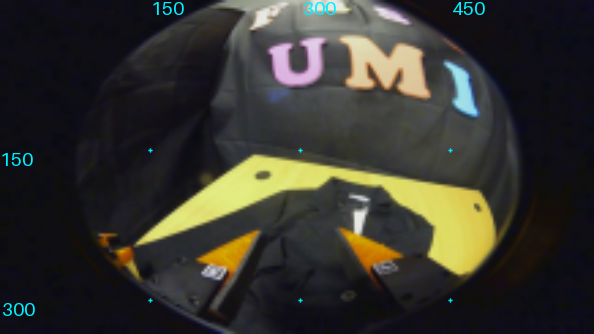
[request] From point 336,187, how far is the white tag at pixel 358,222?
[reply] 14.4 cm
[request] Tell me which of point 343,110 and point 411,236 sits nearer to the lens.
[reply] Point 411,236
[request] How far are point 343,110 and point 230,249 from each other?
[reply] 65.1 cm
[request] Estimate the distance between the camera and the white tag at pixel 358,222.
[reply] 31.4 cm
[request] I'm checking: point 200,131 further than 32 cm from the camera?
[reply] Yes
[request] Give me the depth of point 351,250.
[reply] 10.1 cm
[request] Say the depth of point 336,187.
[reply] 42.8 cm
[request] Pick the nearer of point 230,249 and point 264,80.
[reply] Point 230,249
